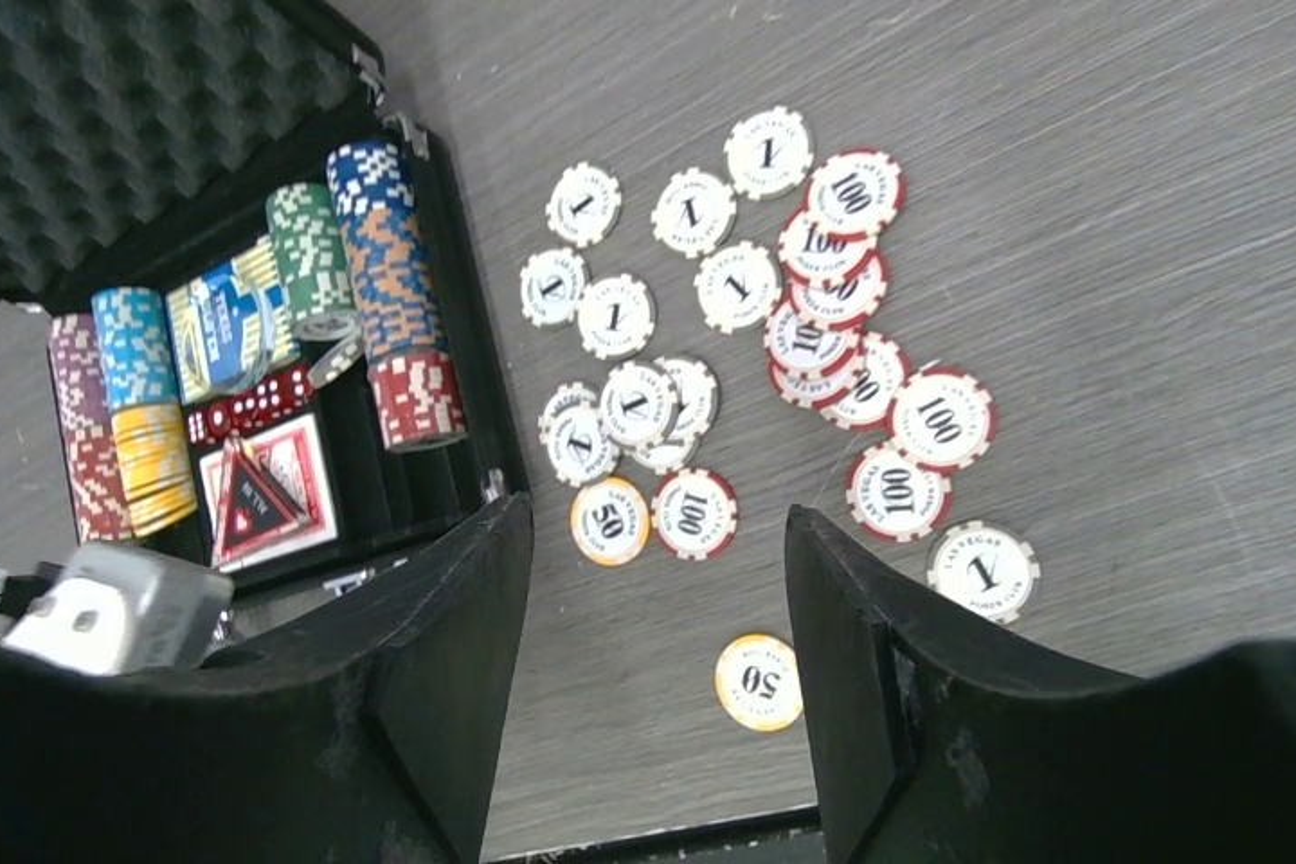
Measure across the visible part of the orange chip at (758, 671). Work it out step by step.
True size ≈ 4.2 cm
Edges: (758, 632), (758, 731)
Size in the image = 731 - 632 = 99 px
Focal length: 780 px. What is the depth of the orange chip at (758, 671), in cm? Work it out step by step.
Distance from the camera = focal length · true size / size in the image = 780 · 4.2 / 99 = 33.1 cm
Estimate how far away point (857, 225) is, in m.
0.307
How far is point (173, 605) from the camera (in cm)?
20.6
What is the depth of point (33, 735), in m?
0.038
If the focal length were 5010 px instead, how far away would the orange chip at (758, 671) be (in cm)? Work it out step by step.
Distance from the camera = focal length · true size / size in the image = 5010 · 4.2 / 99 = 212.5 cm
